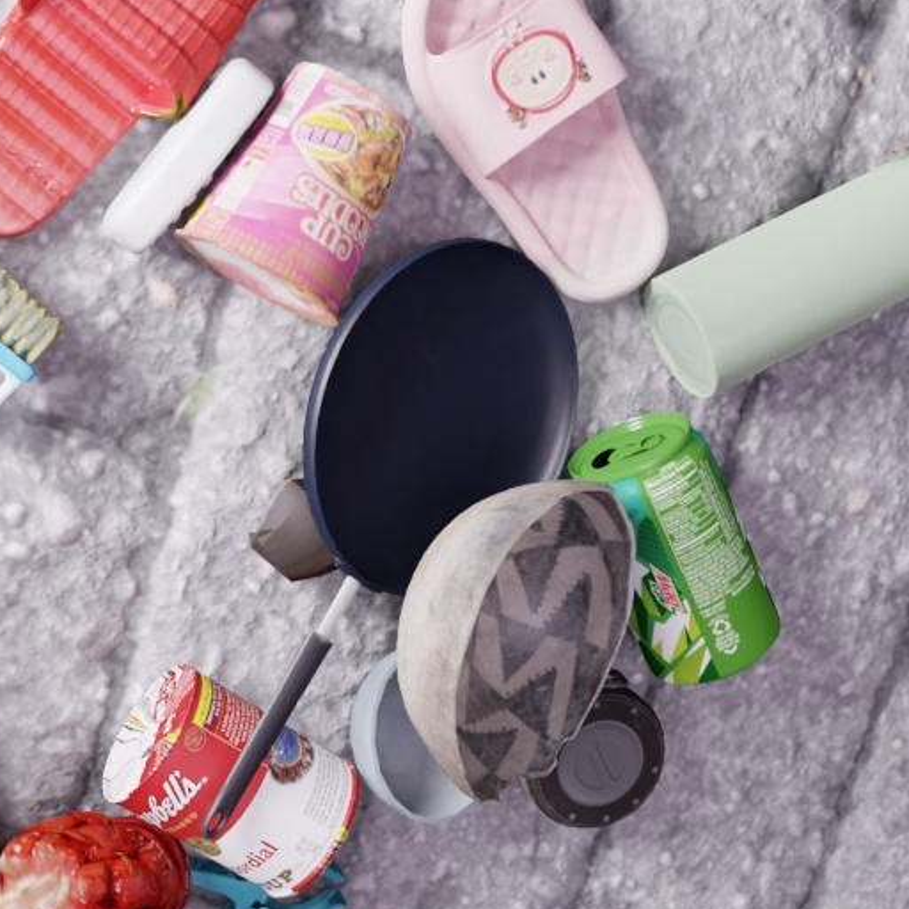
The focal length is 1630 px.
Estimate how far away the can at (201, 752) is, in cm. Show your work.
Opposite edges: (126, 718), (340, 846)
Real size ≈ 13.9 cm
Size in pixels = sqrt((340 - 126)^2 + (846 - 718)^2) = 249 px
Depth = focal length * real size / size in pixels = 1630 * 13.9 / 249 = 91.0 cm
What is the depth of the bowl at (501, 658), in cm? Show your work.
Opposite edges: (606, 485), (455, 787)
Real size ≈ 18.1 cm
Size in pixels = sqrt((606 - 455)^2 + (787 - 485)^2) = 338 px
Depth = focal length * real size / size in pixels = 1630 * 18.1 / 338 = 87.3 cm
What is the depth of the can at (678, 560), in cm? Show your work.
Opposite edges: (624, 421), (728, 678)
Real size ≈ 16.1 cm
Size in pixels = sqrt((728 - 624)^2 + (678 - 421)^2) = 277 px
Depth = focal length * real size / size in pixels = 1630 * 16.1 / 277 = 94.7 cm
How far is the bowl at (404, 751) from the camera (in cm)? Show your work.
Opposite edges: (368, 673), (445, 820)
Real size ≈ 9.6 cm
Size in pixels = sqrt((445 - 368)^2 + (820 - 673)^2) = 166 px
Depth = focal length * real size / size in pixels = 1630 * 9.6 / 166 = 94.3 cm
